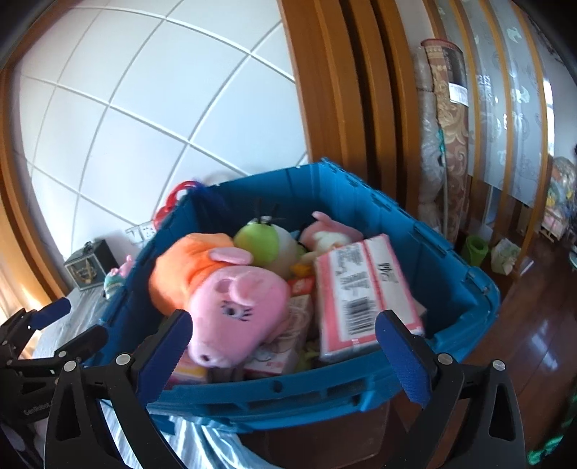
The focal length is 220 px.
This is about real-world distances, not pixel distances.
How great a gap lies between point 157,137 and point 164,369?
876 millimetres

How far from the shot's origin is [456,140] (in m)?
0.696

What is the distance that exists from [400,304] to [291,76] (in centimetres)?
85.4

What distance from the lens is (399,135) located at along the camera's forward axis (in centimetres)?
72.7

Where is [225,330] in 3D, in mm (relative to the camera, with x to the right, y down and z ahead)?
(-45, 65, 159)

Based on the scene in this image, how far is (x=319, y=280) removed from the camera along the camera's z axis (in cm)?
21.0

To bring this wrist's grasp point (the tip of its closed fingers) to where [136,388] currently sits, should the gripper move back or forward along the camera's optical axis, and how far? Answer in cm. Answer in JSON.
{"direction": "back", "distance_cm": 7.9}

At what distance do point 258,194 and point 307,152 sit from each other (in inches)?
11.82

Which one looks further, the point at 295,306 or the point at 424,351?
the point at 295,306

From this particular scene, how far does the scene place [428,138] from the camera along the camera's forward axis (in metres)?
0.725

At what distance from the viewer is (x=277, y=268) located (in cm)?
27.4

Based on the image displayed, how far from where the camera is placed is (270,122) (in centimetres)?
74.4

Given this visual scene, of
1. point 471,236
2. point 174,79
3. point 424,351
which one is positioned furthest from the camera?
point 471,236

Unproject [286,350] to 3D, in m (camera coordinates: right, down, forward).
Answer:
(0.003, 0.094, 0.183)

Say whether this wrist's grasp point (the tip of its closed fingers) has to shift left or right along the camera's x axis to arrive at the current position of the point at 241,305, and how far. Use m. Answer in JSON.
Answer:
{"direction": "left", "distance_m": 0.035}

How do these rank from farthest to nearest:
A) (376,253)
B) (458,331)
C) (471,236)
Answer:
(471,236) > (376,253) > (458,331)

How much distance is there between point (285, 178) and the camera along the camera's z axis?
60.0 cm

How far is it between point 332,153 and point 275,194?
30.2 centimetres

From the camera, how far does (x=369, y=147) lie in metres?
0.736

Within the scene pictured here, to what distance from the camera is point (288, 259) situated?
0.286 meters

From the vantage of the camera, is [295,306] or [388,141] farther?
[388,141]

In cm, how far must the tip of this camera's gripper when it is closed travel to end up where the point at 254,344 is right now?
6.4

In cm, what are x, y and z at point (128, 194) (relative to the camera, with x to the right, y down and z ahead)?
(-65.3, -21.4, 74.8)

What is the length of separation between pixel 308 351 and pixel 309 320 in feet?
0.102

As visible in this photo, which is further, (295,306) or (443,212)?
(443,212)

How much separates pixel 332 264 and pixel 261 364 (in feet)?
0.376

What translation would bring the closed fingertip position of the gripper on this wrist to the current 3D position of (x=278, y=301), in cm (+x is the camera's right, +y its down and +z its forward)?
(-0.5, 1.2, 6.0)
